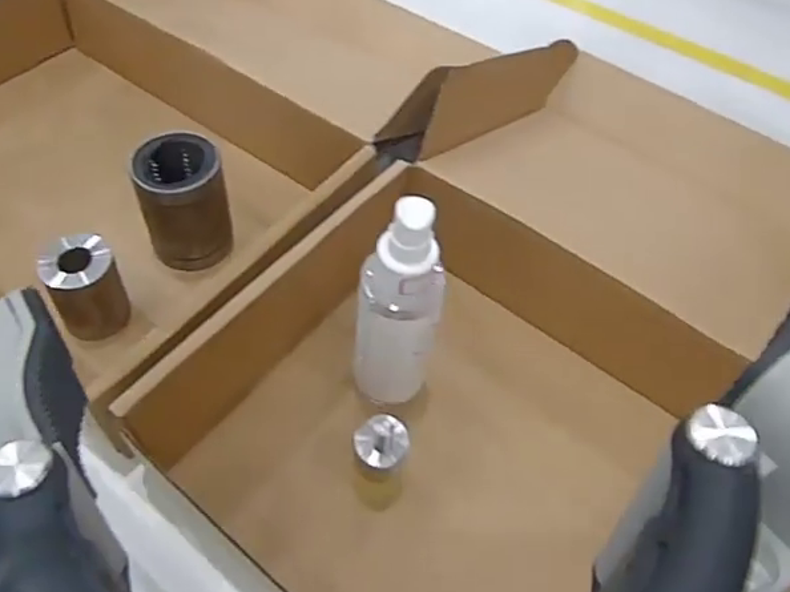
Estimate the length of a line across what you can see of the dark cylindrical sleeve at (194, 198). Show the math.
Real span ≈ 4.8 cm
Endpoints: (141, 213), (226, 190)
Span in the image = √((226 − 141)² + (213 − 190)²) = 88 px
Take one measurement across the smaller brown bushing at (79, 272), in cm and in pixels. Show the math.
Real span ≈ 6.0 cm
Endpoints: (62, 238), (111, 335)
Span in the image = √((111 − 62)² + (335 − 238)²) = 109 px
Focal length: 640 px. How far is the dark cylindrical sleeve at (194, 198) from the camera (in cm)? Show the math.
Distance = focal length × real span ÷ span in the image = 640 × 4.8 ÷ 88 = 34.9 cm
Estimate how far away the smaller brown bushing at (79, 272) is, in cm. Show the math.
Distance = focal length × real span ÷ span in the image = 640 × 6.0 ÷ 109 = 35.2 cm
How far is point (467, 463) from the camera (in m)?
0.332
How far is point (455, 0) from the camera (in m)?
1.862
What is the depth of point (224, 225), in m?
0.389
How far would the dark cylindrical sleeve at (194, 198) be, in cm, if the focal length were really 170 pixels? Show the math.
Distance = focal length × real span ÷ span in the image = 170 × 4.8 ÷ 88 = 9.3 cm
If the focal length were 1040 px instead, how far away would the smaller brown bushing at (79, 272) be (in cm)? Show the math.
Distance = focal length × real span ÷ span in the image = 1040 × 6.0 ÷ 109 = 57.2 cm
